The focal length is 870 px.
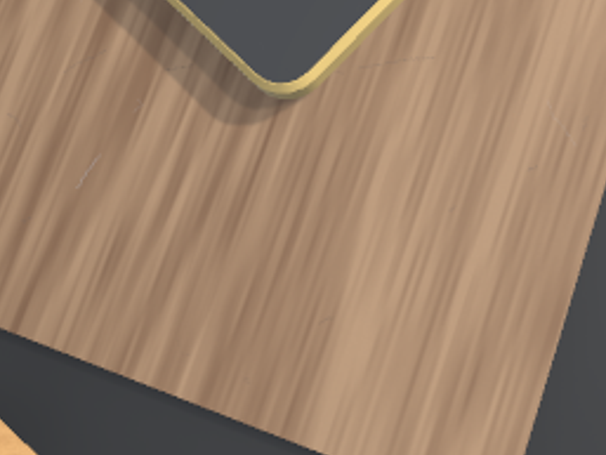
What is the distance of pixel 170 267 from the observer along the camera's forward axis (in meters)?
0.21

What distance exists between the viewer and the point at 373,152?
206 mm

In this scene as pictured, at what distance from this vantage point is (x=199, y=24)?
0.21m

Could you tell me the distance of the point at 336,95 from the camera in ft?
0.69

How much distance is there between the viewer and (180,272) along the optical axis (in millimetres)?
212

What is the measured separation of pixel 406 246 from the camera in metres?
0.20

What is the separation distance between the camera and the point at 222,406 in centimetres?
20.5

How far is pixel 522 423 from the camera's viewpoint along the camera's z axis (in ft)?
0.62

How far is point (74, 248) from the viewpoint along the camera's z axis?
0.22 metres
